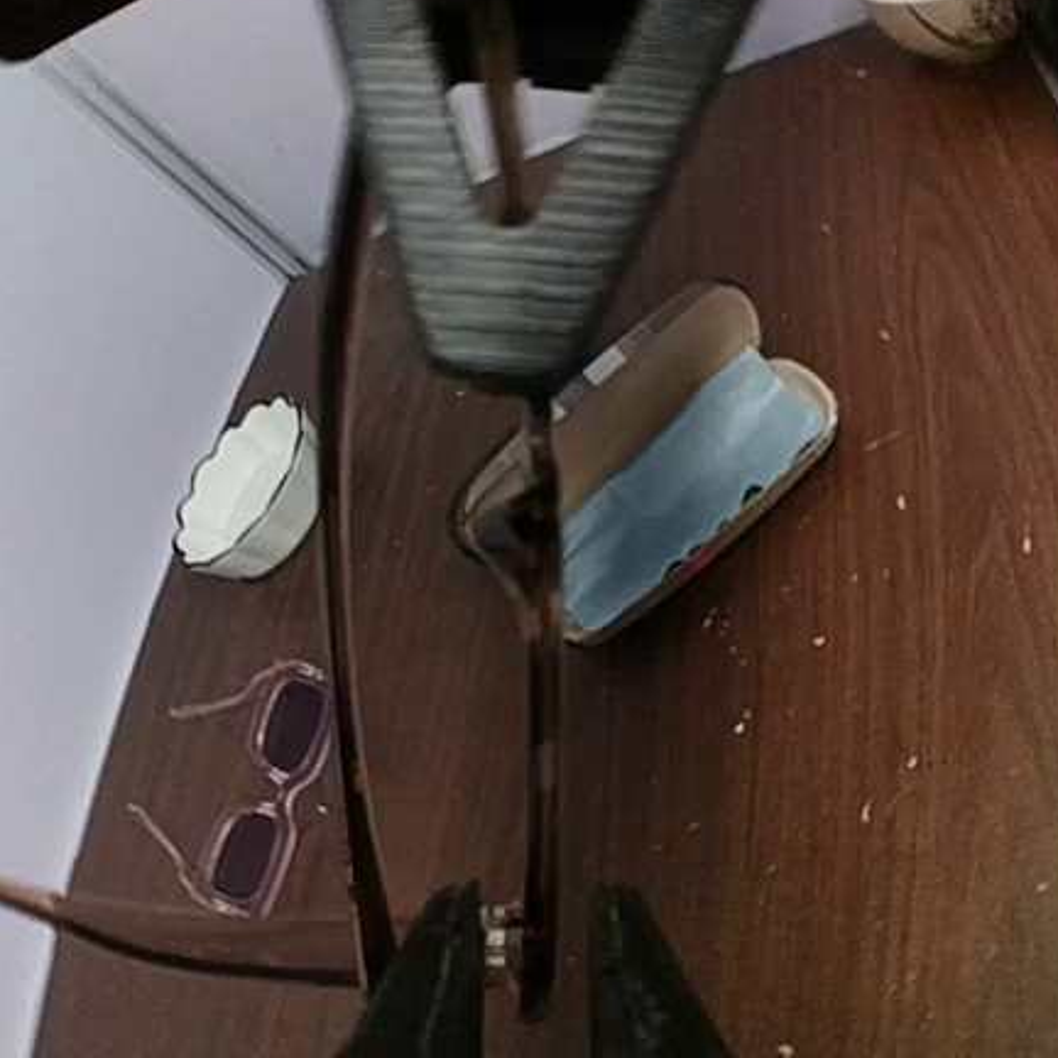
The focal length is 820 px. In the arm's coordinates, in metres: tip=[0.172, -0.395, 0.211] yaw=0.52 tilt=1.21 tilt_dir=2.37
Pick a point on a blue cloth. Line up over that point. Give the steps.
Blue cloth: at (740, 432)
Where the gripper would land: (535, 922)
Error right in the picture ≈ -0.014 m (measured parallel to the ground, though from here the point appears right of the landing spot)
Error up in the picture ≈ 0.226 m
Picture right, in the arm's axes = (cos(yaw), sin(yaw)) = (cos(0.52), sin(0.52)) = (0.868, 0.497)
Picture up, in the arm's axes = (-sin(yaw), cos(yaw)) = (-0.497, 0.868)
Move = error right × picture right + error up × picture up = -0.014 × (0.868, 0.497) + 0.226 × (-0.497, 0.868) = (-0.124, 0.189) m
Goal = tip + move = (0.172, -0.395) + (-0.124, 0.189) = (0.048, -0.206) m
Distance to move = √((-0.124)² + 0.189²) = 0.226 m
Already lined up (within 0.02 m)? 0.226 ≥ 0.02, so no
